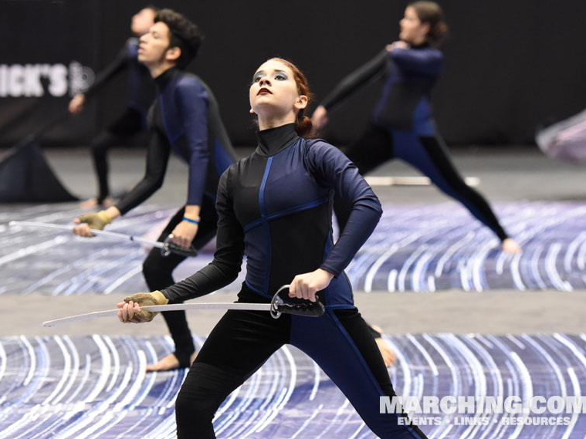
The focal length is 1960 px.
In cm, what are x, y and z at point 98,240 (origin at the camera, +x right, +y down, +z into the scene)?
(-152, 16, 1528)

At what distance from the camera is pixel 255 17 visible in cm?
2947

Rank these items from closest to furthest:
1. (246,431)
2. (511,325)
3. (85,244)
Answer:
(246,431), (511,325), (85,244)

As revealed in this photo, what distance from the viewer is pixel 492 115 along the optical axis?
30.1m

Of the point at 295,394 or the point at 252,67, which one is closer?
the point at 295,394

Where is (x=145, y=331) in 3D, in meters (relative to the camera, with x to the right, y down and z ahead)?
(-0.76, 0.58, 10.15)

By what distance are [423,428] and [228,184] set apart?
5.76 feet

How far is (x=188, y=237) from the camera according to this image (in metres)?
8.20

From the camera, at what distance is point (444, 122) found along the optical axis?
30.1 m

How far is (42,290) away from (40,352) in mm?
2643

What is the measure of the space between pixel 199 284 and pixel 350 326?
0.47 m

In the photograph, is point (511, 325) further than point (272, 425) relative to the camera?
Yes

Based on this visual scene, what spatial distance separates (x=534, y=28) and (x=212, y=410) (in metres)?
24.4

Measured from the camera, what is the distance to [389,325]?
1024 centimetres

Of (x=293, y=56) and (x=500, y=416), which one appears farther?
(x=293, y=56)

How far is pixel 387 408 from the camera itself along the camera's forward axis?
5.53 metres

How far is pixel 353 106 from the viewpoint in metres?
30.1

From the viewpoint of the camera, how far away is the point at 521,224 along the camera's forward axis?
16935mm

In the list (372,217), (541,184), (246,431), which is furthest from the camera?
(541,184)

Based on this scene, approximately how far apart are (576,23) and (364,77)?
692 inches

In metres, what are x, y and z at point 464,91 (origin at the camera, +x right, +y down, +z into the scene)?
(2.60, -1.94, 29.77)

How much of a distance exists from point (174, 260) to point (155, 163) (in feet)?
1.47

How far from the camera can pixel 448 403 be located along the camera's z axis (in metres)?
7.80
